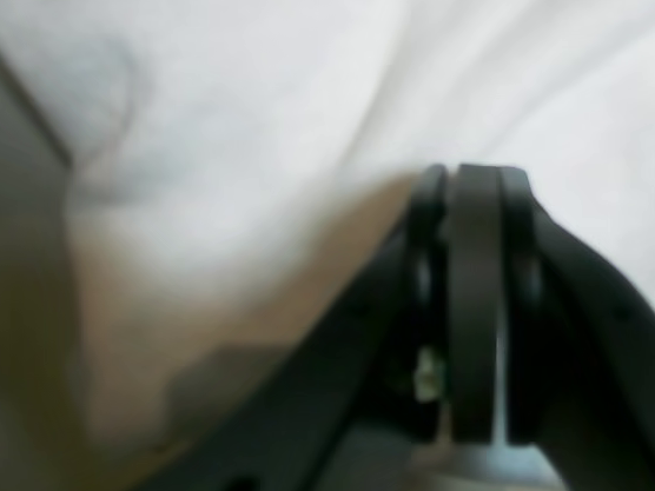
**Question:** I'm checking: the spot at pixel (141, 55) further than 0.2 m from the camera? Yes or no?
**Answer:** No.

